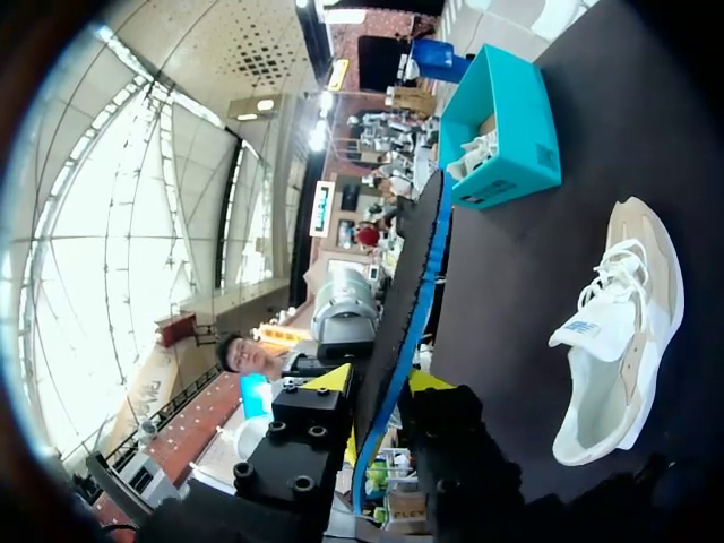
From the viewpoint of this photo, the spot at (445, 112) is 57 cm away.
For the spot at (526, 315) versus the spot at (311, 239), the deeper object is the spot at (311, 239).
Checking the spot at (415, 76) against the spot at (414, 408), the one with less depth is the spot at (414, 408).
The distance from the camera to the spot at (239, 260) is 600 cm.
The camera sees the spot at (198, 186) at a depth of 411 cm.
